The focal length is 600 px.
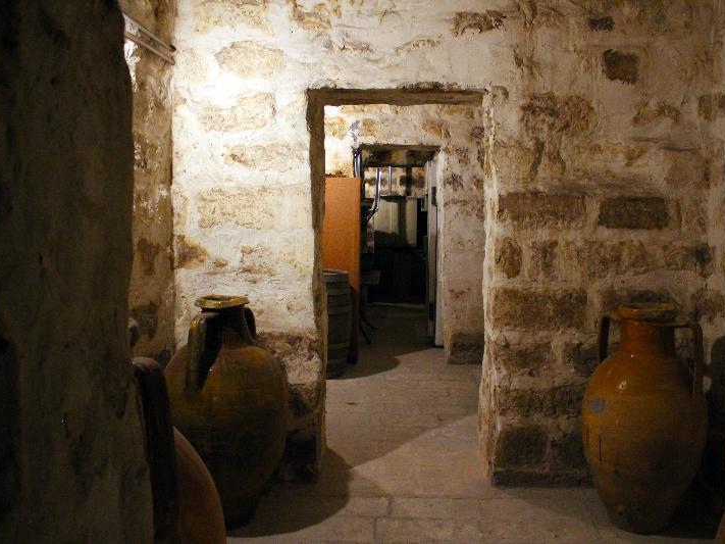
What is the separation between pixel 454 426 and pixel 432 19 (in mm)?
1919

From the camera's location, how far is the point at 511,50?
227 centimetres

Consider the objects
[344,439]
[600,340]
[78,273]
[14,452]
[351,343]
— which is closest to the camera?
[14,452]

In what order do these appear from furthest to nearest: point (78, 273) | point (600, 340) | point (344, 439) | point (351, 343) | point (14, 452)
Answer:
1. point (351, 343)
2. point (344, 439)
3. point (600, 340)
4. point (78, 273)
5. point (14, 452)

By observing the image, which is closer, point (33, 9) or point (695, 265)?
point (33, 9)

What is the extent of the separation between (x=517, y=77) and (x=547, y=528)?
1632 mm

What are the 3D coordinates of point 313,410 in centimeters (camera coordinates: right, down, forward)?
(-20, 56, 242)

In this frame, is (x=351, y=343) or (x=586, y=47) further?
(x=351, y=343)

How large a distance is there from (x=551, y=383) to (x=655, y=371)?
0.44 m

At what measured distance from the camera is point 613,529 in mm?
2032

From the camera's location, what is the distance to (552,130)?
7.48 feet

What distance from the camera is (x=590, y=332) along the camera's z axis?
231cm

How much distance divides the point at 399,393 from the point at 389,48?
2110mm

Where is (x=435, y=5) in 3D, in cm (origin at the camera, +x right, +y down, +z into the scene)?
(28, -102, 228)

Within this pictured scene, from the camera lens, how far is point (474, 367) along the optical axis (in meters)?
4.34

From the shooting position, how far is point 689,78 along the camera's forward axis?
2.24 meters

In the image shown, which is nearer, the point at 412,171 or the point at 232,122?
the point at 232,122

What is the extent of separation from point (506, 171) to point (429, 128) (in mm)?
2286

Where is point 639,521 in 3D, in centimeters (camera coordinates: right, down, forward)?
(93, 83, 198)

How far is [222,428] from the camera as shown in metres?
1.94

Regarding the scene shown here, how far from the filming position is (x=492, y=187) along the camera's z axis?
7.77ft

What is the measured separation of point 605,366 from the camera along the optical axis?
209 cm

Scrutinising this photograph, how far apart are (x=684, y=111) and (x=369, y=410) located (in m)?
2.11
